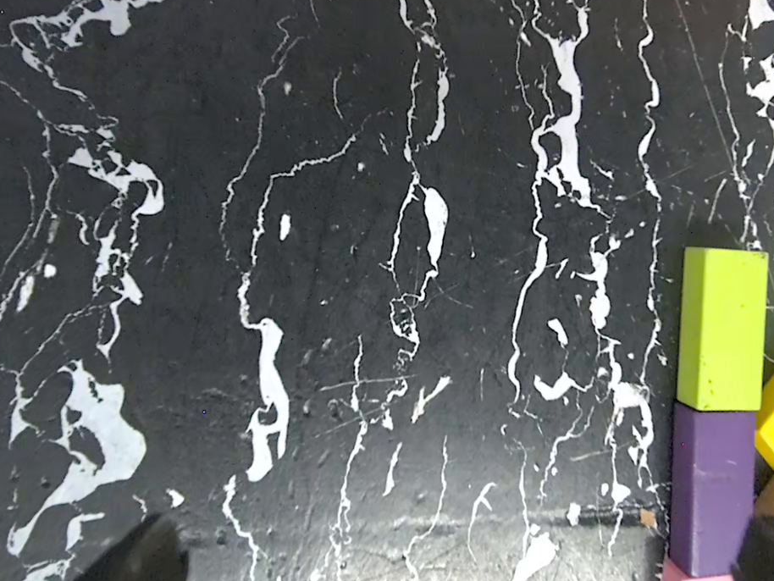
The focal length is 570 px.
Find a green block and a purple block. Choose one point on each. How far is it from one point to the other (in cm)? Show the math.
Green block: pixel (727, 275), depth: about 22.9 cm
Purple block: pixel (710, 501), depth: about 22.5 cm
Difference in the image plane: about 8.4 cm
Depth difference = 22.9 - 22.5 = 0.4 cm
Distance = sqrt(difference in the image plane^2 + depth difference^2) = sqrt(8.4^2 + 0.4^2) = 8.4 cm
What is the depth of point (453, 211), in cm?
21.7
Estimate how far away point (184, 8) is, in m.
0.196
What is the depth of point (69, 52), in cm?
18.8
